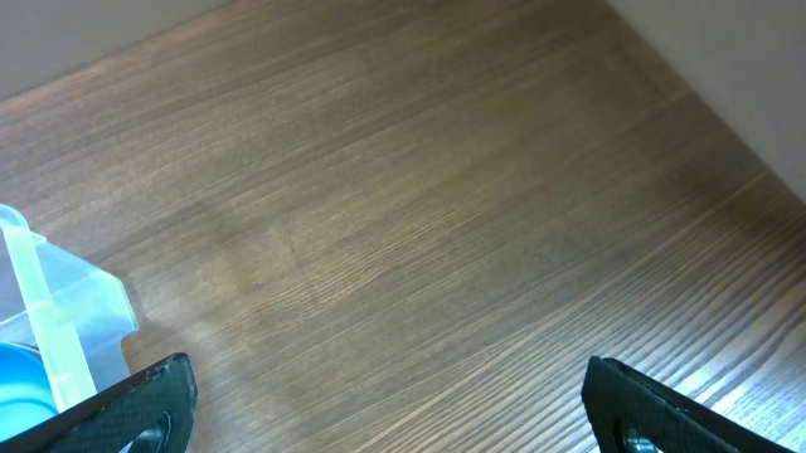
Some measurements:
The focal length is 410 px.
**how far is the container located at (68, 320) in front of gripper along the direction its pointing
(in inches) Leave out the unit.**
5.9

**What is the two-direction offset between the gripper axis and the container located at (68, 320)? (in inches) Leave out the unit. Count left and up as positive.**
8.9, -4.0

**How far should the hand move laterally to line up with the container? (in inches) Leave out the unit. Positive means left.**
8.9

